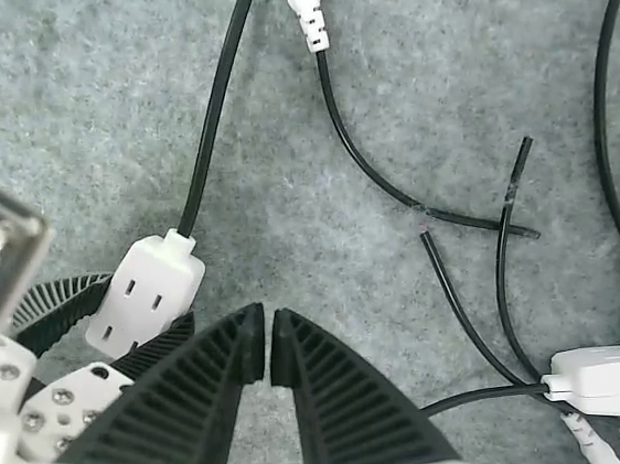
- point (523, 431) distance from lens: 0.234 m
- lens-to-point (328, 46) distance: 0.206 m
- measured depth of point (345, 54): 0.207 m
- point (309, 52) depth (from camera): 0.207 m
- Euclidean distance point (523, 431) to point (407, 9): 0.193 m
